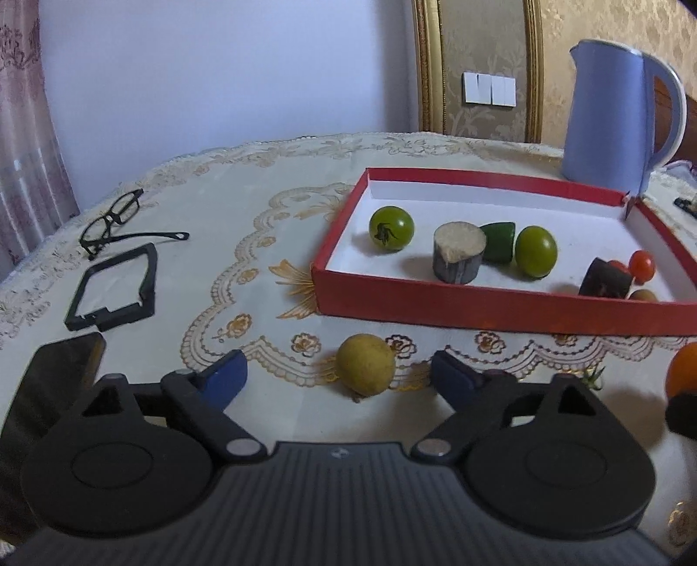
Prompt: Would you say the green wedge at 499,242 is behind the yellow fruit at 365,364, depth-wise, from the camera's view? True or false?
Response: True

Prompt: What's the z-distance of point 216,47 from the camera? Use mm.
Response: It's roughly 710 millimeters from the lens.

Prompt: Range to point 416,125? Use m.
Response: It's roughly 0.832 meters from the lens.

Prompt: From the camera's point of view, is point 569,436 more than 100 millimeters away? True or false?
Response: False

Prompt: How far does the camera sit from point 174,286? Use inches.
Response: Its depth is about 9.4 inches.

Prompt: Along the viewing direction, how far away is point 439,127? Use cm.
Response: About 79.7 centimeters.

